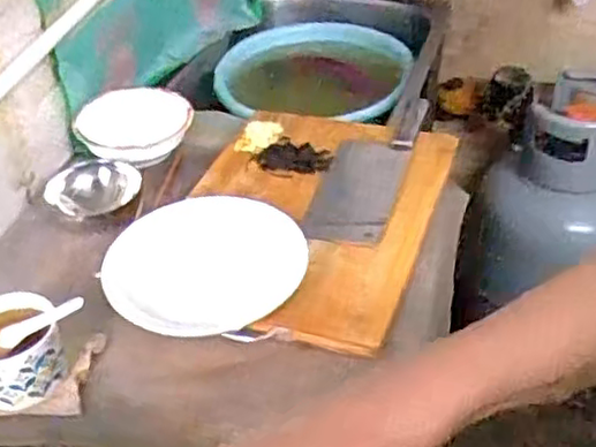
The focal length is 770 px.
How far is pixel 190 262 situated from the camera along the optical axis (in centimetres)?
77.9

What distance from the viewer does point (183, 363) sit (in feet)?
2.39

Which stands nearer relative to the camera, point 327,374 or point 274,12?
point 327,374

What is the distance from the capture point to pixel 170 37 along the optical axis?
1188 mm

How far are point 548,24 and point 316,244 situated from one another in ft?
3.37

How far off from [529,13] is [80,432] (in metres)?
1.28

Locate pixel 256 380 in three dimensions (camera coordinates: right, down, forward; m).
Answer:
(-0.038, 0.144, 0.705)

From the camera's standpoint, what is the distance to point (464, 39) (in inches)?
62.57

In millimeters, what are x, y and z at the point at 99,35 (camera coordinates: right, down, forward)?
(-263, -250, 1009)

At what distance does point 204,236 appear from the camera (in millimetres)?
815

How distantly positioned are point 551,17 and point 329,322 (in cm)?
110.3

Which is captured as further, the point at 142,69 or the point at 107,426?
the point at 142,69

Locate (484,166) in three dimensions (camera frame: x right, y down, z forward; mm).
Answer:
(352, -108, 1471)

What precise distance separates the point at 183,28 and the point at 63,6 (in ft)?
0.99

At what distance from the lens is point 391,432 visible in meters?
0.31

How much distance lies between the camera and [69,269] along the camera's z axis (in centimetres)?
86.1

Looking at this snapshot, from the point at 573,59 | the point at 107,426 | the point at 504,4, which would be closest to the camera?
the point at 107,426

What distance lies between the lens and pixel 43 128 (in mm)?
931

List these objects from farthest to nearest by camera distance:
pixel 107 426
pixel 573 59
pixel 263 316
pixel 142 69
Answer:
pixel 573 59
pixel 142 69
pixel 263 316
pixel 107 426

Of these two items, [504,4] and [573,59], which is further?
[573,59]

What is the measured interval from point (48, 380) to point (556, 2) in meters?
1.29

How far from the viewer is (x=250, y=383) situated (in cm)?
70.4

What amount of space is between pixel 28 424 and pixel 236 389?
0.619 ft
